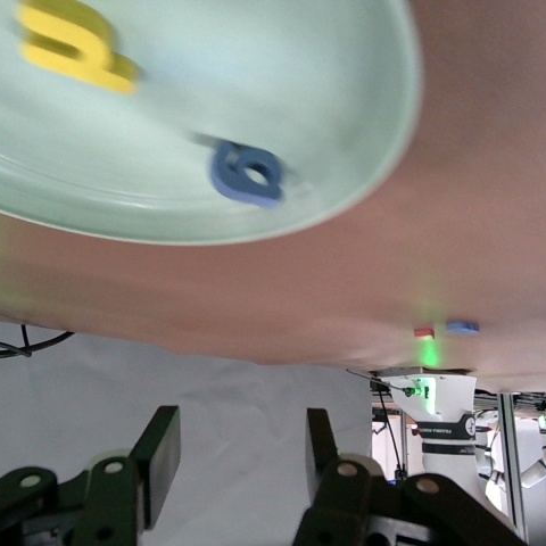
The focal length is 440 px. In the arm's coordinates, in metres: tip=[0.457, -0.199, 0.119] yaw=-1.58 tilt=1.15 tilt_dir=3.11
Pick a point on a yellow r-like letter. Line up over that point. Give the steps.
Yellow r-like letter: pixel (69, 39)
Where the gripper would land: (255, 183)
Gap right in the picture ≈ -0.052 m
Gap up in the picture ≈ 0.078 m
Picture right, in the arm's axes = (cos(yaw), sin(yaw)) = (cos(-1.58), sin(-1.58)) = (-0.009, -1.000)
Picture up, in the arm's axes = (-sin(yaw), cos(yaw)) = (1.000, -0.009)
Move = gap right * picture right + gap up * picture up = -0.052 * (-0.009, -1.000) + 0.078 * (1.000, -0.009) = (0.078, 0.051) m
Goal = tip + move = (0.457, -0.199) + (0.078, 0.051) = (0.535, -0.148) m
Distance to move = sqrt(0.078^2 + 0.051^2) = 0.093 m
Already lined up (within 0.02 m)? 0.093 >= 0.02, so no
